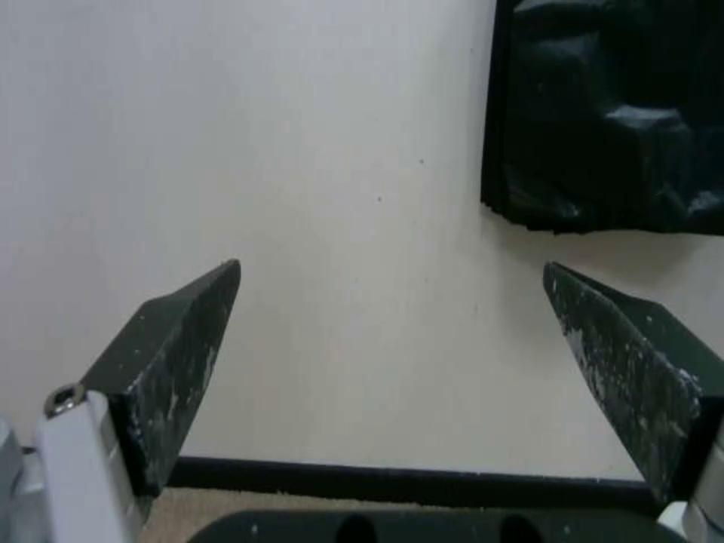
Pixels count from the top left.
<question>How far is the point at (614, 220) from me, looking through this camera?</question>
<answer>20.2 inches</answer>
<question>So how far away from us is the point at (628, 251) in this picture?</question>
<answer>22.0 inches</answer>
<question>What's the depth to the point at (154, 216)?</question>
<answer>25.4 inches</answer>
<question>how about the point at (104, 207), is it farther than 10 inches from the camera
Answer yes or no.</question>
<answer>yes</answer>
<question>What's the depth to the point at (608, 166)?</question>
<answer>18.8 inches</answer>
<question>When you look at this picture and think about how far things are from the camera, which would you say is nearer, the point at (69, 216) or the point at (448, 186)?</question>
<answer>the point at (448, 186)</answer>
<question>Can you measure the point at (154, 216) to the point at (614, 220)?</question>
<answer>29.0 inches</answer>
